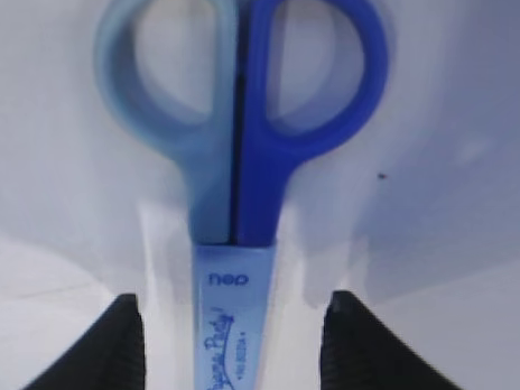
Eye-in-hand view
**Question:** How far away does the scissors sit from the point where this was shot? Round it.
**Answer:** 11 centimeters

**Question:** From the wrist cam's point of view, where is the scissors relative to the gripper's aim, horizontally and vertically? Round it.
**Answer:** right 0 centimeters / up 3 centimeters

